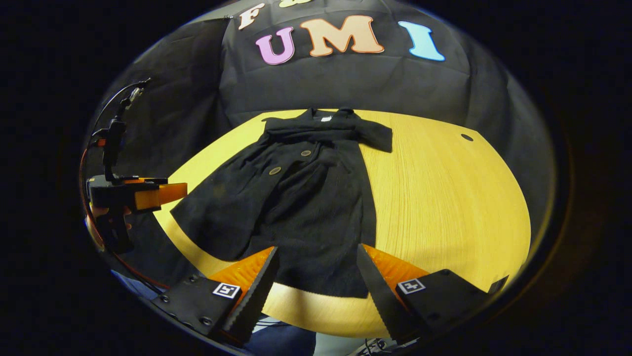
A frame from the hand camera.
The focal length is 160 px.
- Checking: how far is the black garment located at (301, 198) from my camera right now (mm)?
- 232 mm
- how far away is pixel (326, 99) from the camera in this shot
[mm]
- 699 mm
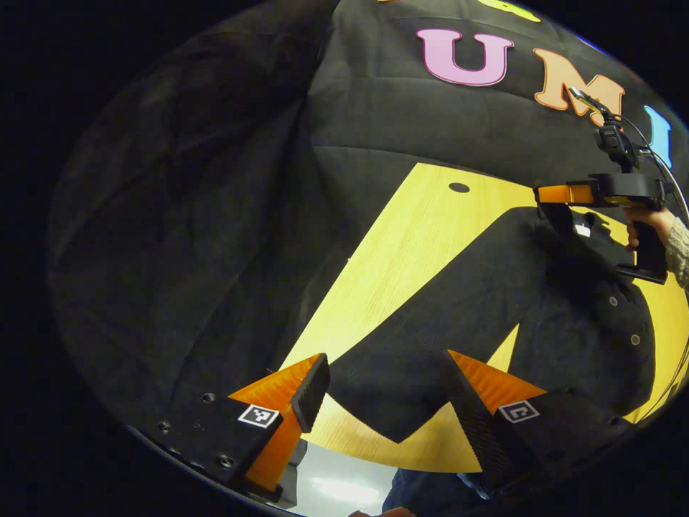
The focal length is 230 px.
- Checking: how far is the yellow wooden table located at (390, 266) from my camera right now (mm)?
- 325 mm
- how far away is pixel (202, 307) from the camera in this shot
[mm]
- 410 mm
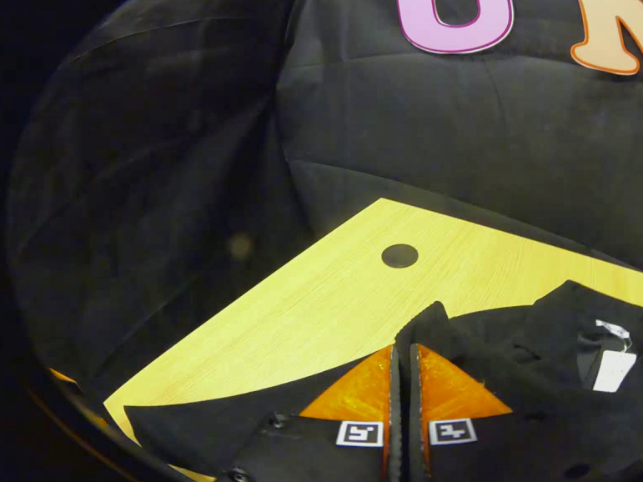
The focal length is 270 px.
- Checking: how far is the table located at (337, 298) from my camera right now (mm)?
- 308 mm
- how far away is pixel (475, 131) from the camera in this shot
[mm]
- 406 mm
